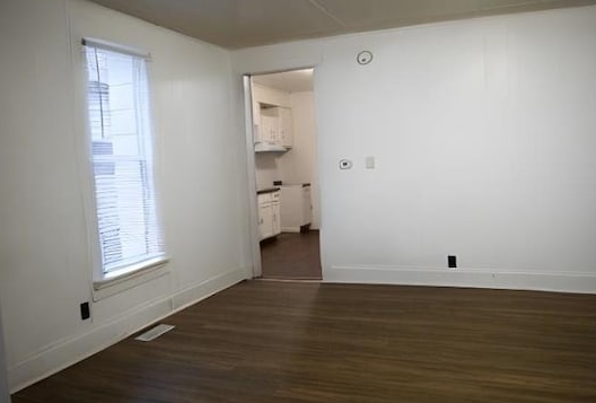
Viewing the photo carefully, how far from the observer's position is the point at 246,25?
4.21 m

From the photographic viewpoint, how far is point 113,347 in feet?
11.3

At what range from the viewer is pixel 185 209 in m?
4.38

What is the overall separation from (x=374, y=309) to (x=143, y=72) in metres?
2.68

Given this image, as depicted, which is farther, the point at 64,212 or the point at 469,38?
the point at 469,38

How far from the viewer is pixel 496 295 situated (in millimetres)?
4196

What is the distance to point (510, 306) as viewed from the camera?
12.7 ft

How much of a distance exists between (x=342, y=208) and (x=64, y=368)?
285 centimetres

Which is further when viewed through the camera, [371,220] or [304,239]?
[304,239]

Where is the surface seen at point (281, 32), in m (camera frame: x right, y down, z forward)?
(-0.15, -1.55, 4.49)

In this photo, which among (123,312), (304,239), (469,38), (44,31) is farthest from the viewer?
(304,239)

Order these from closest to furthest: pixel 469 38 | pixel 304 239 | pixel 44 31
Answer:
pixel 44 31 < pixel 469 38 < pixel 304 239

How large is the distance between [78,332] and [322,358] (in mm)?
1661

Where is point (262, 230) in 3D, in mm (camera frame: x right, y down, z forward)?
(-542, 452, 7391)

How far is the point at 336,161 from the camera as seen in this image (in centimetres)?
489

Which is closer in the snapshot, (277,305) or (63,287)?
(63,287)

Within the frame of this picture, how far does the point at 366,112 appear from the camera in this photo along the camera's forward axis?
4.74m

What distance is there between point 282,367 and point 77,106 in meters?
2.20

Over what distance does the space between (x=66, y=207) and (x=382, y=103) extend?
293 cm

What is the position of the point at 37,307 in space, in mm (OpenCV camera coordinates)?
(-1605, 657, 2997)

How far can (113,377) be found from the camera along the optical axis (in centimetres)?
293

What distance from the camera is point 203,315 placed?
160 inches

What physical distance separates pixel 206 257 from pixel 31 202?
1.92m
